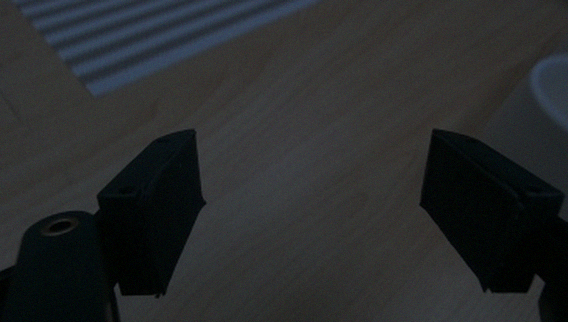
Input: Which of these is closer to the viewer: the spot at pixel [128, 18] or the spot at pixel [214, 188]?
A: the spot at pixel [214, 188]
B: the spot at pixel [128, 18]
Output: A: the spot at pixel [214, 188]
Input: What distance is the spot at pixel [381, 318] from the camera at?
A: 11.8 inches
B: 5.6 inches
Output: B: 5.6 inches
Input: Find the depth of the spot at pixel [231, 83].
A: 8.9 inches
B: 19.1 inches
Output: A: 8.9 inches
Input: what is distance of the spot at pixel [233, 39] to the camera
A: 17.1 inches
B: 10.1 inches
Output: B: 10.1 inches
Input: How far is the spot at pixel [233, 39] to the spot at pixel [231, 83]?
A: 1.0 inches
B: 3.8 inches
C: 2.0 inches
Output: C: 2.0 inches
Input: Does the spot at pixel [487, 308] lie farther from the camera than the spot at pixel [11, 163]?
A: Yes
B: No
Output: B: No
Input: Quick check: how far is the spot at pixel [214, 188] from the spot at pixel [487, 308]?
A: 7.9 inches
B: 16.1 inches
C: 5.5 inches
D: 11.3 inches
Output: C: 5.5 inches
